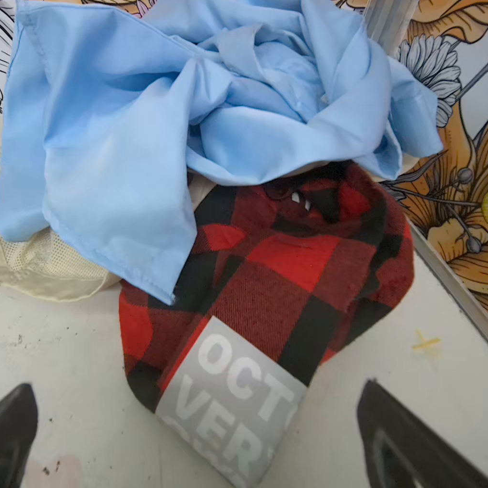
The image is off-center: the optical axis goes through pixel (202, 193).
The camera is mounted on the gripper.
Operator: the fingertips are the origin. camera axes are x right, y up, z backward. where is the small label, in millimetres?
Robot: (15, -26, -47)
